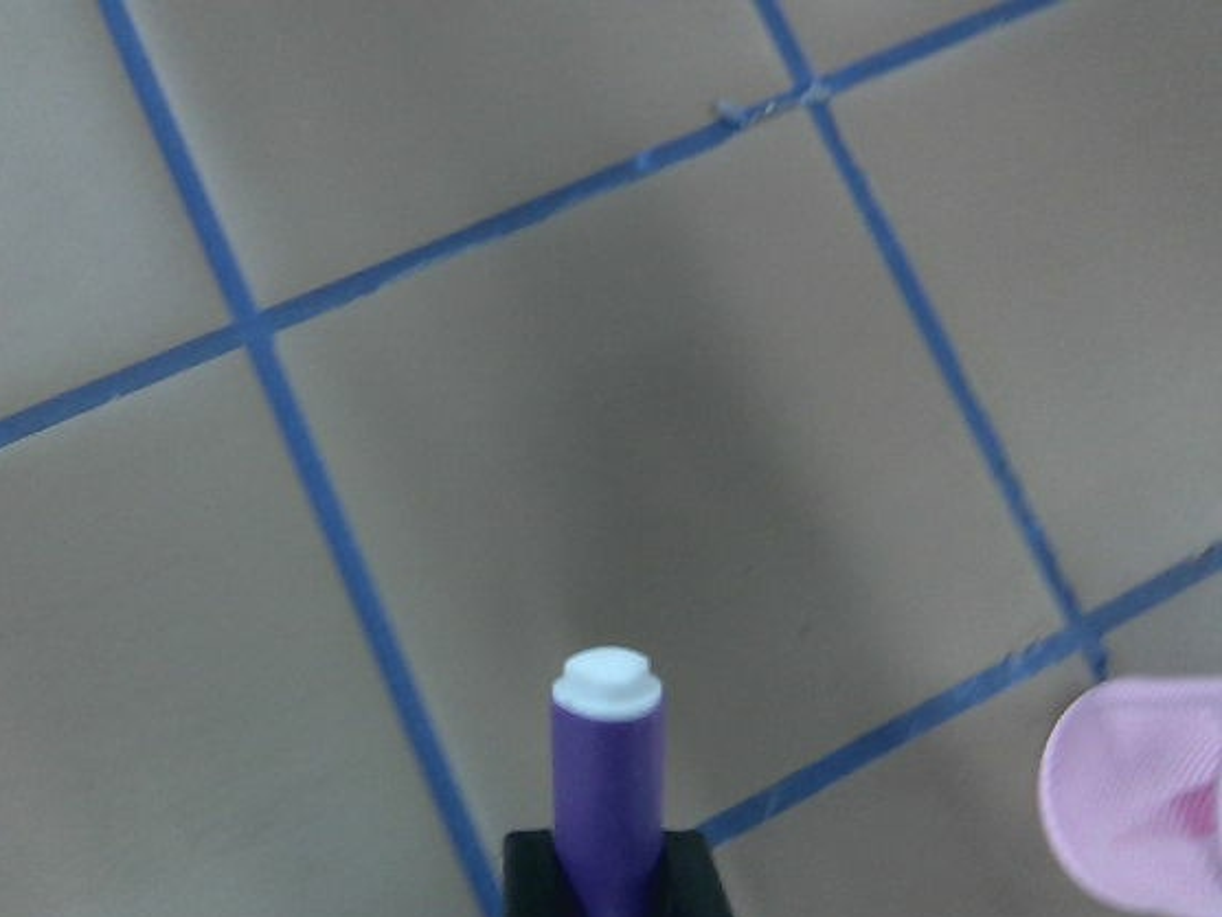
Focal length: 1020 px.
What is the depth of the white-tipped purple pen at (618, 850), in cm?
14.1
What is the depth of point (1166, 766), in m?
0.364
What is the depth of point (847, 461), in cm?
39.7
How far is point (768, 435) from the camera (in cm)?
39.6
